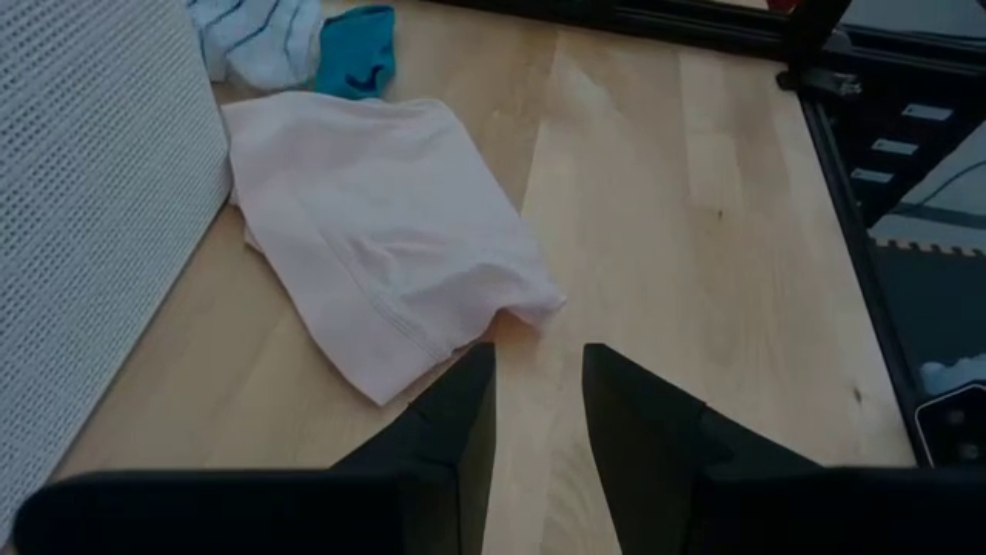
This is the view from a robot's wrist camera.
[request] How far are the pincers' tips from the light blue garment at pixel 358,63, in inches? Tell me briefly.
[reply] 16.4 inches from the fingertips.
[request] Along the approach direction, how far must the gripper still advance to reach the pink garment at pixel 392,233, in inches? Tell me briefly.
[reply] Something like 8.4 inches.
[request] What lateral correction lines the TCP up with the pink garment at pixel 392,233, in inches? Tell me briefly.
[reply] 3.1 inches to the left, roughly.
